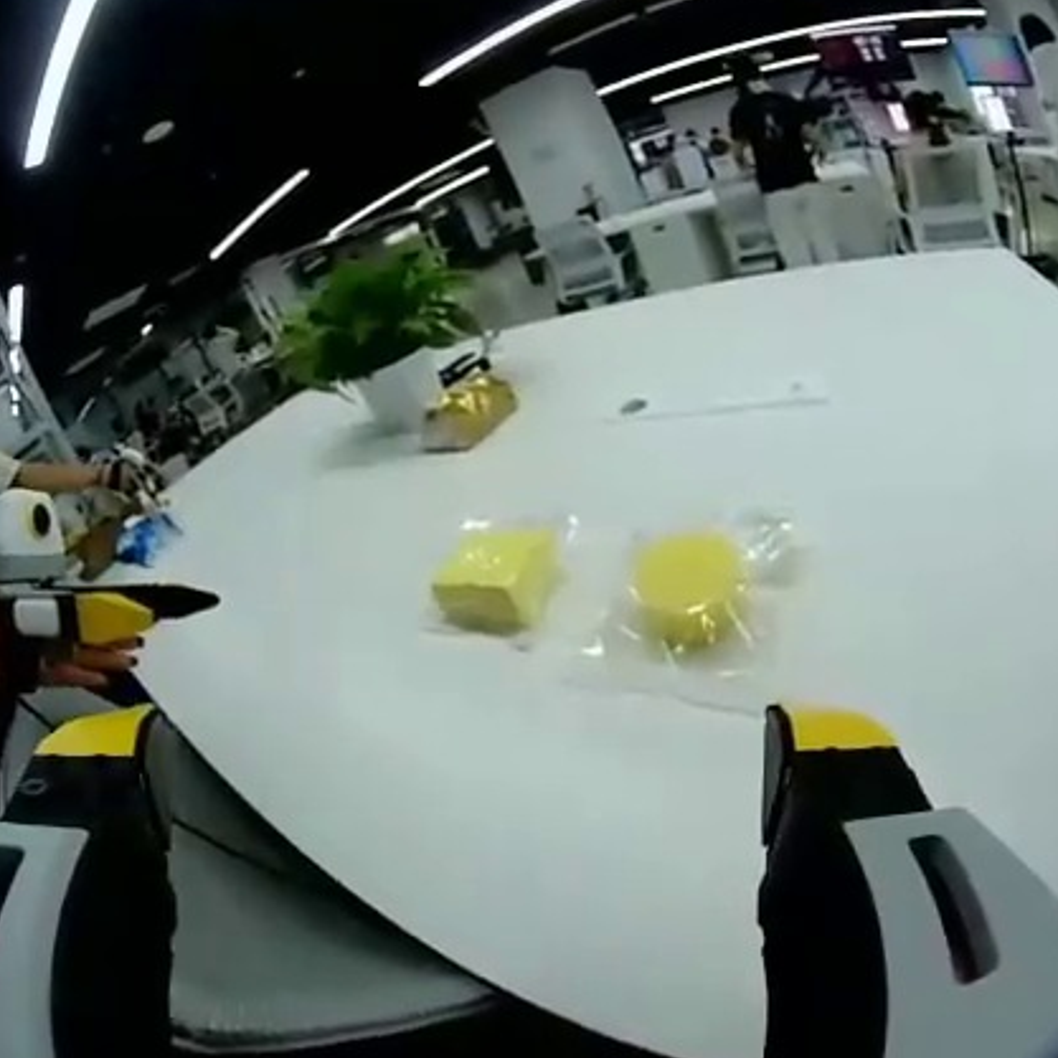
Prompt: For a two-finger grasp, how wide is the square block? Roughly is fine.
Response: 10 centimeters

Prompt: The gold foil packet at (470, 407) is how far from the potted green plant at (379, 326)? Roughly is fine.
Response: 24 centimeters

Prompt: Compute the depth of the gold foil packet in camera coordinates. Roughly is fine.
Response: 77 centimeters

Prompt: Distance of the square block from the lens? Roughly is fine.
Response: 41 centimeters

